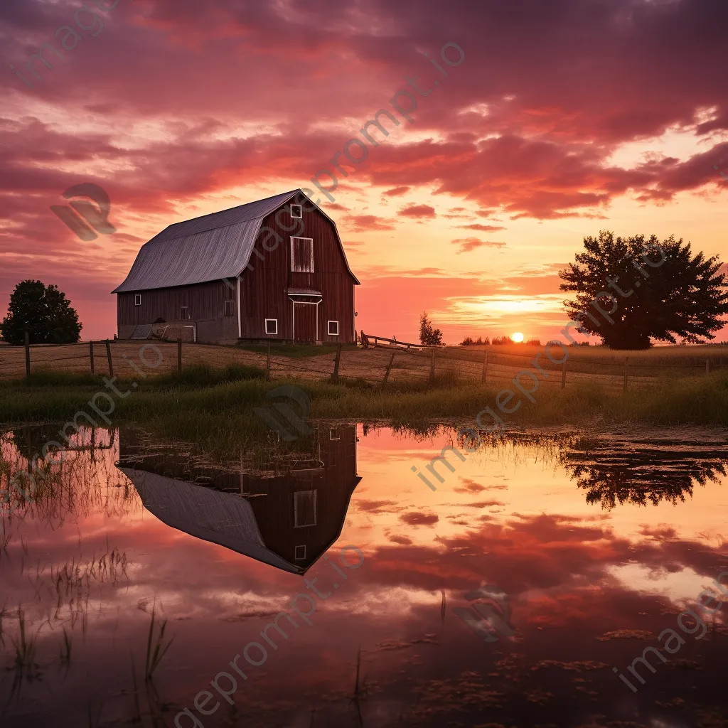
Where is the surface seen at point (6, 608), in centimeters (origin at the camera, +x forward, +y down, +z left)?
(512, 176, 256)

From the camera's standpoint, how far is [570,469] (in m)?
10.8

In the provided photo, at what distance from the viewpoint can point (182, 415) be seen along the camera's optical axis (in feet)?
51.8

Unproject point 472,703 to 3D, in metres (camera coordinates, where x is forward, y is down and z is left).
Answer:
(3.75, 1.78, -0.57)

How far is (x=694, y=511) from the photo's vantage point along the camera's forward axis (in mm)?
8133

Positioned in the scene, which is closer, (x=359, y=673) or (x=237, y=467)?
(x=359, y=673)

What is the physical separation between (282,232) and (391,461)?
28.7 metres

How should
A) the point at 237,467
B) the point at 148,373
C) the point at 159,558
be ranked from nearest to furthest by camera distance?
1. the point at 159,558
2. the point at 237,467
3. the point at 148,373

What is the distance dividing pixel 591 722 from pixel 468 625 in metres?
1.29

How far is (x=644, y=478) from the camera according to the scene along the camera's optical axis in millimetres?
10102

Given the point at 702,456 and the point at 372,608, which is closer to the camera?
the point at 372,608

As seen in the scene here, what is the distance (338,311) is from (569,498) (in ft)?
107

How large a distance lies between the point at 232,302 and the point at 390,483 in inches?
1122

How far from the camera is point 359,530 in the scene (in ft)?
24.1

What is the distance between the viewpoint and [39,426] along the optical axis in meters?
16.0

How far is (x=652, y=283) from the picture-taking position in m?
51.7

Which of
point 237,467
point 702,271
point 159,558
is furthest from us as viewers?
point 702,271

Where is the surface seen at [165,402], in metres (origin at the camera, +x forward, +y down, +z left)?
(18.17, 0.97, 5.06)

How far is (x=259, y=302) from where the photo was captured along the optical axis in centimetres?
3766

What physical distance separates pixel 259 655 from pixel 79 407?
590 inches

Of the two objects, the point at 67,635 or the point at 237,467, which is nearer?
the point at 67,635

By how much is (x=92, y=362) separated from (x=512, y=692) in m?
23.0

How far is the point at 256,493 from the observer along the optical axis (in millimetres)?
8883
